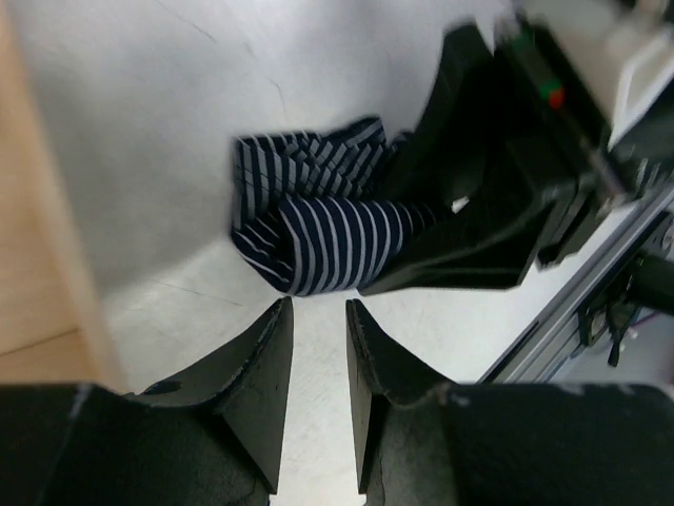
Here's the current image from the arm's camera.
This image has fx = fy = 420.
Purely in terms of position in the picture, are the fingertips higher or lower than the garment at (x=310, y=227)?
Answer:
lower
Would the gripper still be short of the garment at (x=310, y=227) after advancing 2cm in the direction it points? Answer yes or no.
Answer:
yes
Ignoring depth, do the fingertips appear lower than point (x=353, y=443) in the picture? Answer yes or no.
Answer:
no
